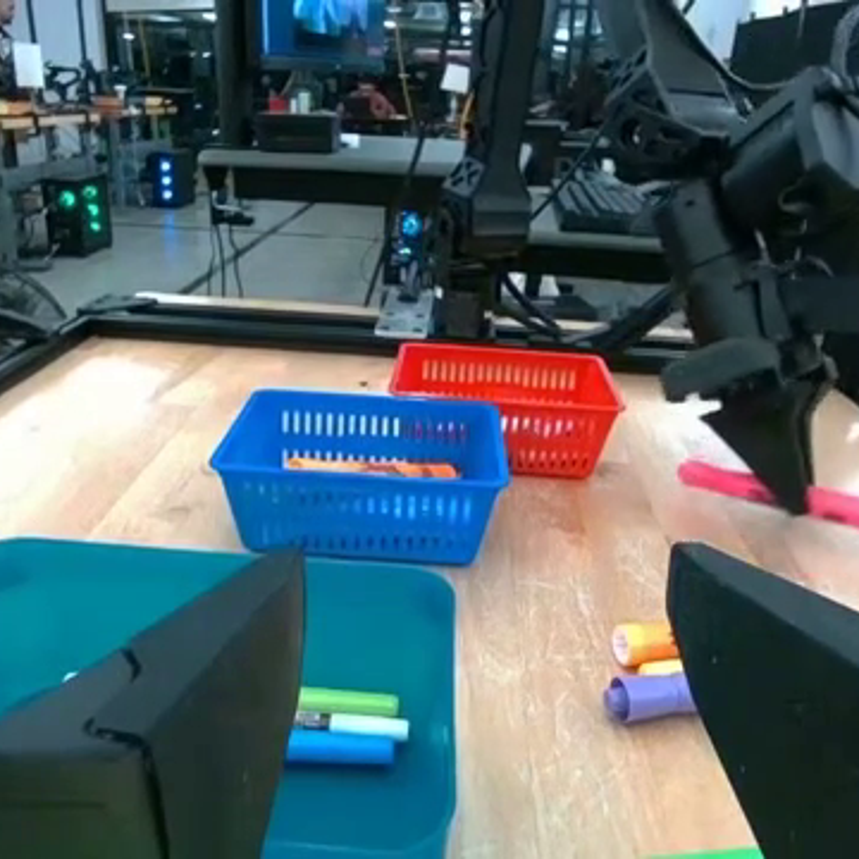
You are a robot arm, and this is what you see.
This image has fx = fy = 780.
To land the fingertips on the orange marker at pixel (x=645, y=645), translate the gripper 9.5 centimetres to the right, 15.0 centimetres down and 19.7 centimetres forward.
For the fingertips to be even with the teal bin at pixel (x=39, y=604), the arm must advance 16.5 centimetres.
With respect to the fingers, the teal bin is located on the left.
To face the teal bin head-on, the arm should shift in its camera frame down.
